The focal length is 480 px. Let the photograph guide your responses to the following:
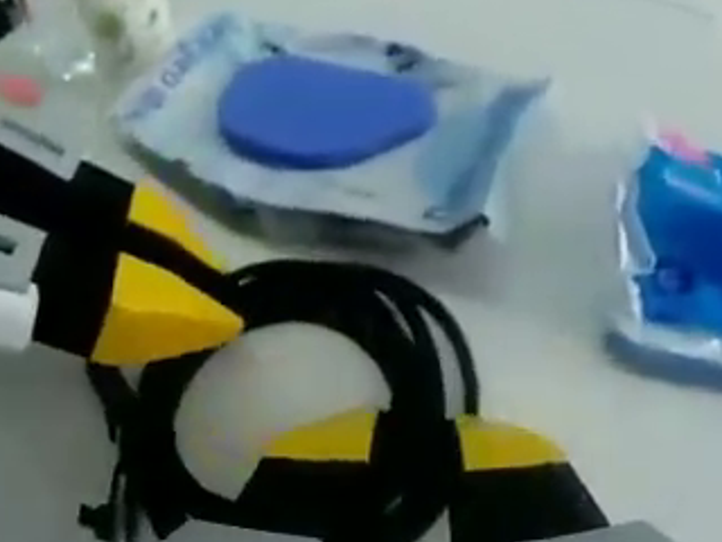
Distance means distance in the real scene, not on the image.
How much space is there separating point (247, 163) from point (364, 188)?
2.22 inches

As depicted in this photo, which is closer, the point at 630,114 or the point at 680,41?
the point at 630,114

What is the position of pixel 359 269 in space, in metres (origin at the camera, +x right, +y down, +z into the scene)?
(0.000, 0.000, 0.162)

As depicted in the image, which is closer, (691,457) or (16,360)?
(691,457)

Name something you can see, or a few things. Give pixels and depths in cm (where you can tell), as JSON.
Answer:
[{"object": "paper cup", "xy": [120, 12], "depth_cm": 24.0}, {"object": "black cable", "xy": [357, 296]}]

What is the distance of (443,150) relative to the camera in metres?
0.185

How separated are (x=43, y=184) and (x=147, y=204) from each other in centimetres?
3.7

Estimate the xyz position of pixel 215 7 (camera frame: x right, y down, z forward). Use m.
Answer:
(-0.124, -0.207, 0.332)

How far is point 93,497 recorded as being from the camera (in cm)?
13.3

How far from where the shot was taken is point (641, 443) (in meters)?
0.118

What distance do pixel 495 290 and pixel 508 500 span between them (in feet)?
0.291

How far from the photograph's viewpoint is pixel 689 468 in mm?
109

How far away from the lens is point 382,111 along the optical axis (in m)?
0.201

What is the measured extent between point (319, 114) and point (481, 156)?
3.10 inches

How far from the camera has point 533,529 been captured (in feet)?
0.226

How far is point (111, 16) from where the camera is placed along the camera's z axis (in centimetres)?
24.2

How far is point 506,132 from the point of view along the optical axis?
165 millimetres

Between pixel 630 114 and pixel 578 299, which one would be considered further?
pixel 630 114
